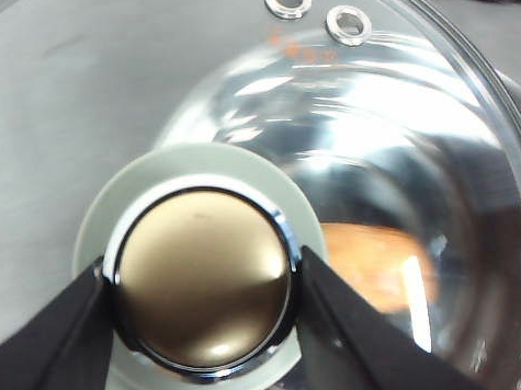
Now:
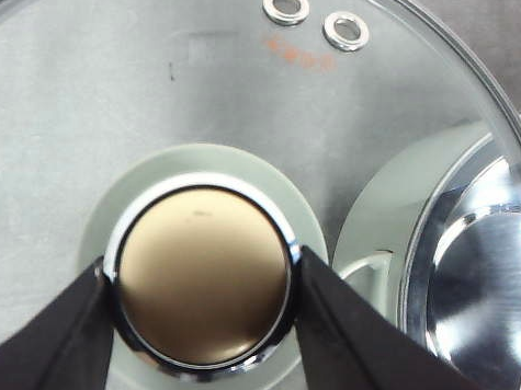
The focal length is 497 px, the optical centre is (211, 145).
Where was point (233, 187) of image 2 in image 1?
moved
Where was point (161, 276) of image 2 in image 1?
moved
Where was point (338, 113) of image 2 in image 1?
[124, 120]
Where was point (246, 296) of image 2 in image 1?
moved
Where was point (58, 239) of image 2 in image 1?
out of view
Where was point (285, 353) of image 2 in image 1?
moved
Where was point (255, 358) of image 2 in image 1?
moved
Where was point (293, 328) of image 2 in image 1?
on the gripper
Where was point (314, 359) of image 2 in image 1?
on the gripper
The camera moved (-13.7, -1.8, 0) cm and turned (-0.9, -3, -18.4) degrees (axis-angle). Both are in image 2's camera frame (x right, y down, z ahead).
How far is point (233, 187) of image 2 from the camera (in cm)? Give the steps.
Match in image 1: it moved, so can't triangulate
Depth ≈ 11.7 cm
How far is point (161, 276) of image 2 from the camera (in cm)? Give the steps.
Match in image 1: it moved, so can't triangulate
Depth ≈ 11.2 cm
